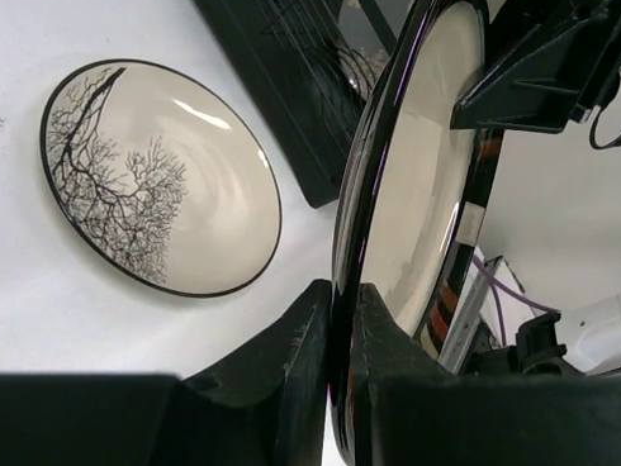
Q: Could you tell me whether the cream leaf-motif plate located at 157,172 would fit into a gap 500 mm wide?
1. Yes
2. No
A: 1
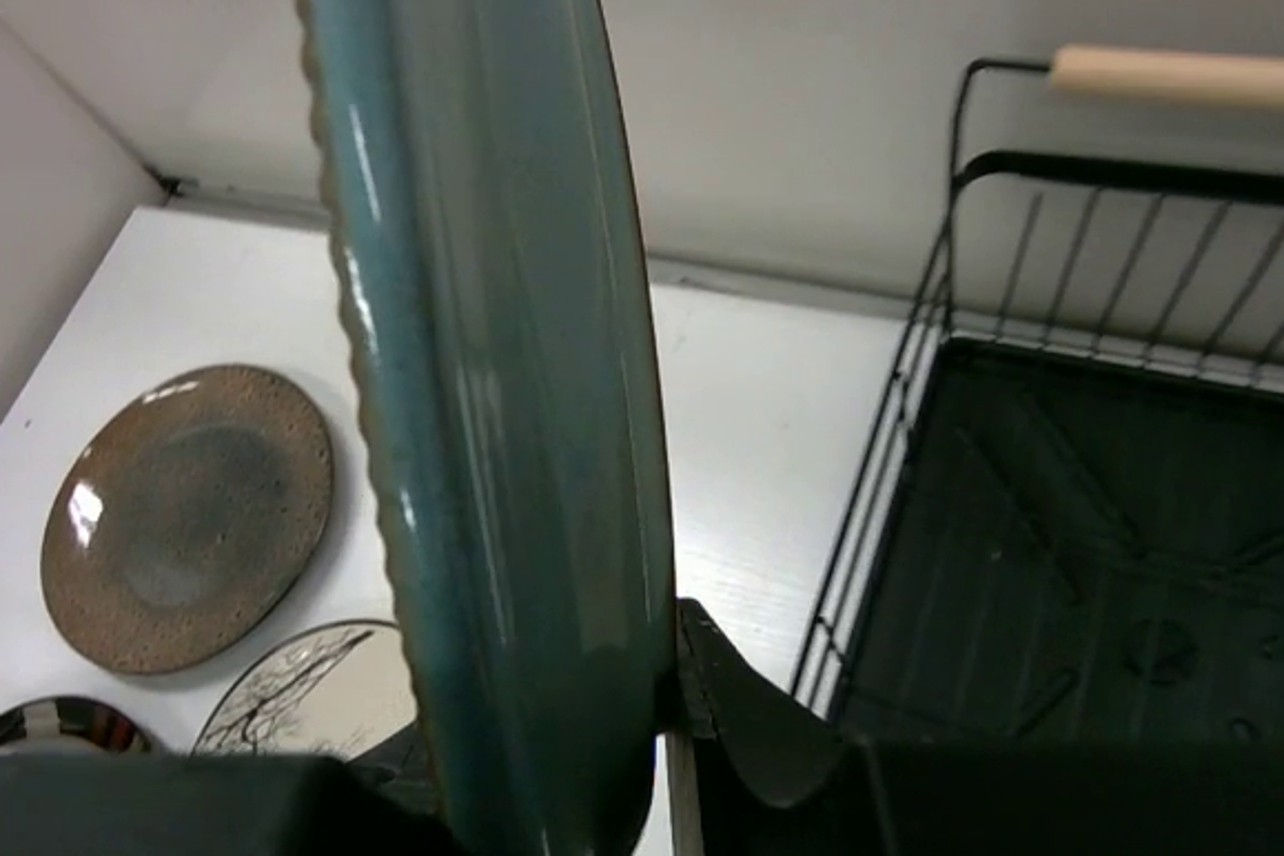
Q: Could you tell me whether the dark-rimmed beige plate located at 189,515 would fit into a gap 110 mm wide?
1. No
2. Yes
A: 1
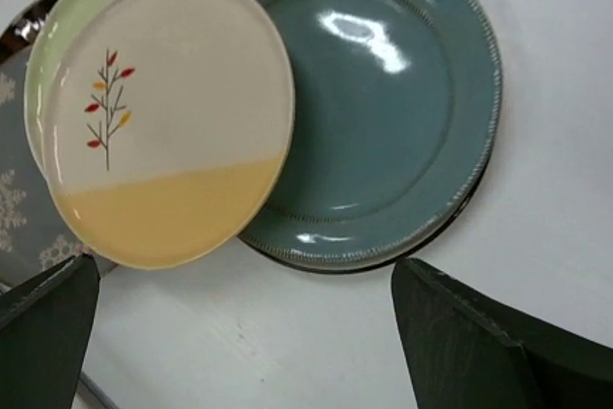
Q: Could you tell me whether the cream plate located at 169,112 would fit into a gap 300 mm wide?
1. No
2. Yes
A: 2
